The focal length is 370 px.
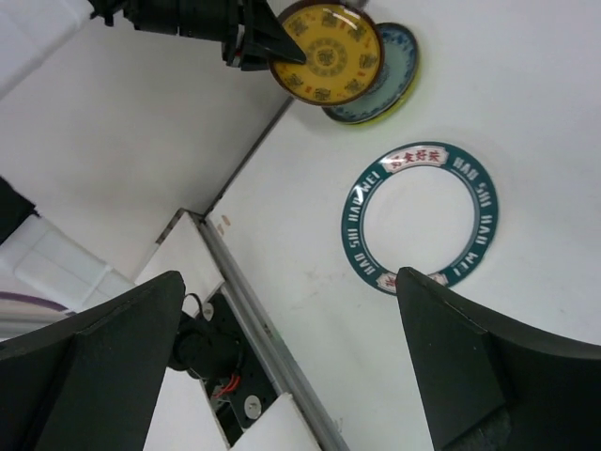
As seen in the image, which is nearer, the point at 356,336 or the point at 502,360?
the point at 502,360

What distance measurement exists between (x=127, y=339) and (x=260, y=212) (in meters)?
0.50

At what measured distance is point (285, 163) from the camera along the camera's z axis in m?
0.59

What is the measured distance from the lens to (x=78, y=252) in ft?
1.19

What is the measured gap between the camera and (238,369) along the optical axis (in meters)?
0.53

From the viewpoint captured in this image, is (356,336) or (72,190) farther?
(72,190)

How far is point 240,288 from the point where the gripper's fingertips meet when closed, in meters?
0.45

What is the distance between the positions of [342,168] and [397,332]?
0.756 ft

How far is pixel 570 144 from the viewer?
356 millimetres

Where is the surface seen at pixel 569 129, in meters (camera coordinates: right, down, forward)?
(0.263, -0.097, 0.360)

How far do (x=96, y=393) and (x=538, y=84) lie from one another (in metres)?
0.47

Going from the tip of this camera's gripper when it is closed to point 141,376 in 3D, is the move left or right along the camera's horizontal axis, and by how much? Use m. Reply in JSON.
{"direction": "left", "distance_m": 0.043}

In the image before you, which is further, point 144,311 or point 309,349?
point 309,349

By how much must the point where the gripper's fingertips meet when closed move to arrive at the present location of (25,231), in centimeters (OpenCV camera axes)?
(-23.8, -1.6, 17.3)

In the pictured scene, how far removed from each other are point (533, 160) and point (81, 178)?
2.085ft

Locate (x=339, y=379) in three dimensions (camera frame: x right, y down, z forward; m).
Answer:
(0.044, 0.180, 0.441)

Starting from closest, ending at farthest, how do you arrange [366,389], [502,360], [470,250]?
[502,360], [470,250], [366,389]

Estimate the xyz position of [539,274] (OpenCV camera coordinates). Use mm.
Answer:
(222, 44, 344)

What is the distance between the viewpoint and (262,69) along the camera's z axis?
0.48 meters

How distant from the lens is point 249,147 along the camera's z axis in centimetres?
73.3

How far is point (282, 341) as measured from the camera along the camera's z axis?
508mm

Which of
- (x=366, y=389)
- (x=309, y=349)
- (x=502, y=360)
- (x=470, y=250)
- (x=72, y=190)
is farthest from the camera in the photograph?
(x=72, y=190)

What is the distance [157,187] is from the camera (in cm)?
68.5

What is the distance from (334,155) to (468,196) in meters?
0.20

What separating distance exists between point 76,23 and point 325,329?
1.366 ft

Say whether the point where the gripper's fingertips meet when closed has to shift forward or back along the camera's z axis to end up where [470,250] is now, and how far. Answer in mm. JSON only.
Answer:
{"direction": "forward", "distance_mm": 226}

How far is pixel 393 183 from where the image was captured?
451mm
